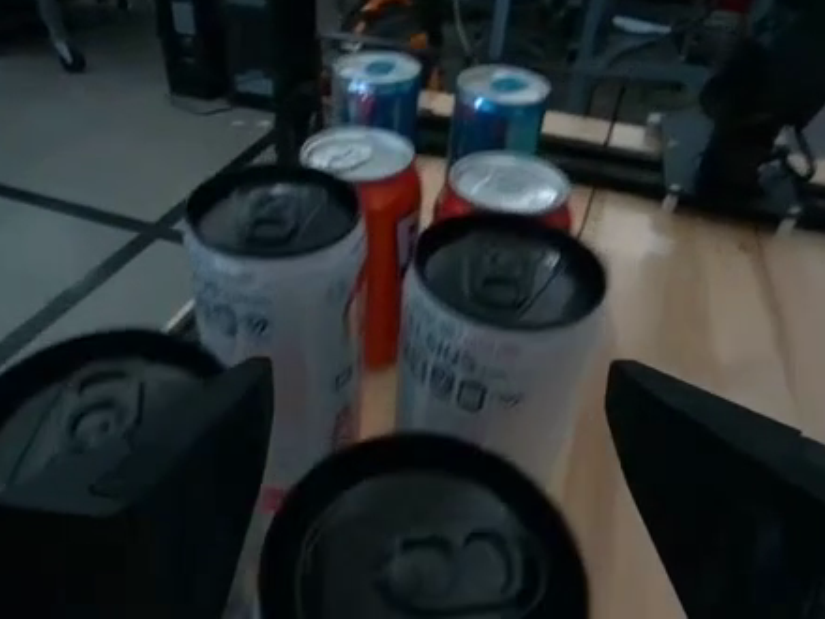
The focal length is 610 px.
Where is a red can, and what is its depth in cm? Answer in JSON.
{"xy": [501, 181], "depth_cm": 27.4}
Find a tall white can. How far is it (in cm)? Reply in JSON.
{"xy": [276, 235], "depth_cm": 17.5}
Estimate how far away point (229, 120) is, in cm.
279.9
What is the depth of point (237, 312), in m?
0.176
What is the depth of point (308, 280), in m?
0.172
